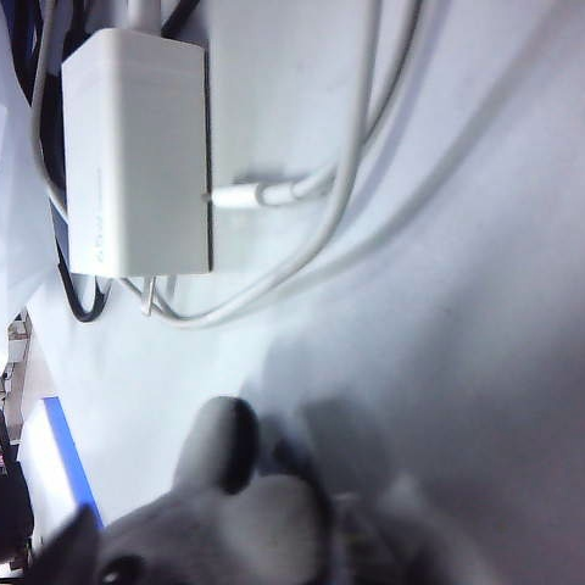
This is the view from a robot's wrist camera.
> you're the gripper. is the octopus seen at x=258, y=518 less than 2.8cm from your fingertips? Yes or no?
Yes.
